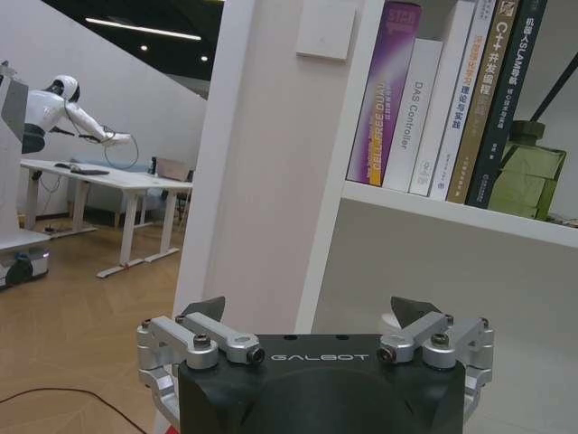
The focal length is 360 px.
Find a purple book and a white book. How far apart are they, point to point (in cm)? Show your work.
Purple book: pixel (384, 90), depth ~ 40.1 cm
White book: pixel (408, 118), depth ~ 39.9 cm
Offset in the image plane ~ 4.2 cm
Depth offset = 40.1 - 39.9 = 0.2 cm
Total distance = sqrt(offset in the image plane**2 + depth offset**2) = sqrt(4.2**2 + 0.2**2) = 4.2 cm
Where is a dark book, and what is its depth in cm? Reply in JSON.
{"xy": [508, 90], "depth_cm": 37.6}
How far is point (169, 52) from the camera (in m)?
5.842
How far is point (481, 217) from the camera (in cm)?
34.6
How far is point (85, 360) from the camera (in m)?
1.712
